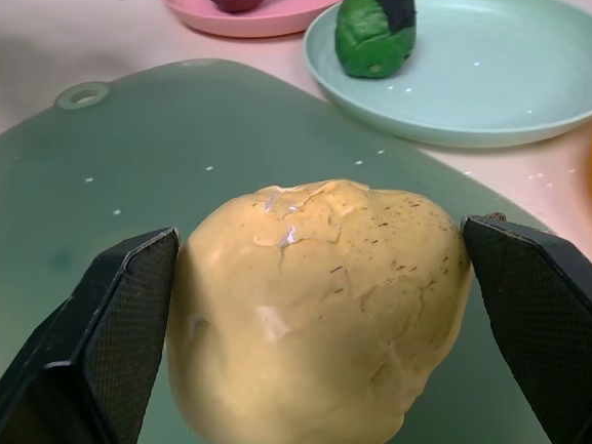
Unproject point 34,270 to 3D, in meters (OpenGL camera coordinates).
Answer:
(-0.118, -0.022, -0.178)

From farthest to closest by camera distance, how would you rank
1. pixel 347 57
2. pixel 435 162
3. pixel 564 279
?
1. pixel 347 57
2. pixel 435 162
3. pixel 564 279

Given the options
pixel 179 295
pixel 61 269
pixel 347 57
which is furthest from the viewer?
pixel 347 57

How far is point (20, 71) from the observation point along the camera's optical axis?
310 mm

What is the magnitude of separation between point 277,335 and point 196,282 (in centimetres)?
2.2

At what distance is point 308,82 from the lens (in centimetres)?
27.1

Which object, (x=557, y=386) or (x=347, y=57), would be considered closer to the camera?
(x=557, y=386)

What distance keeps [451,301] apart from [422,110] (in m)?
0.177

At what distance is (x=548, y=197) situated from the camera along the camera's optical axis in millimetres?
194

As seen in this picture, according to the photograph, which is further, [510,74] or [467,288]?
[510,74]

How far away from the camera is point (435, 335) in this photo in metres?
0.086

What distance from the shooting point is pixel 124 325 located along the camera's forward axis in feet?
0.218

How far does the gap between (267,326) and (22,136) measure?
249 millimetres

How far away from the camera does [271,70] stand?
28.6cm

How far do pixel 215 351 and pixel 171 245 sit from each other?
0.026 m

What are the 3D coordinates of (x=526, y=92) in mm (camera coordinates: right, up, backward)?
(137, 77, -241)

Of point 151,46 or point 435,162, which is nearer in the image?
point 435,162

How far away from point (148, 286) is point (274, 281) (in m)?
0.024

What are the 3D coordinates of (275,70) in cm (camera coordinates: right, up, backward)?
(-1.4, 10.8, -28.5)

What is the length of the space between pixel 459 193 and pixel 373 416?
14.2 centimetres

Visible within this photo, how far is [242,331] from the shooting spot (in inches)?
3.08

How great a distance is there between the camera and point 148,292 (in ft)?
0.252

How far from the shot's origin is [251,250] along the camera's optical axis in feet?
0.279
